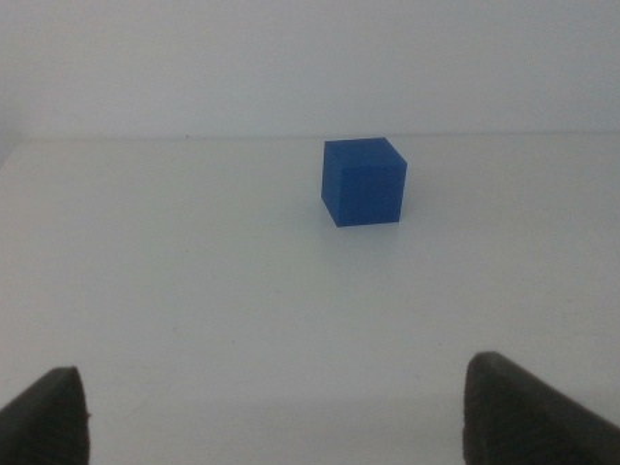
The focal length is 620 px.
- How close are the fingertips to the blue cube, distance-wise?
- 35.8 centimetres
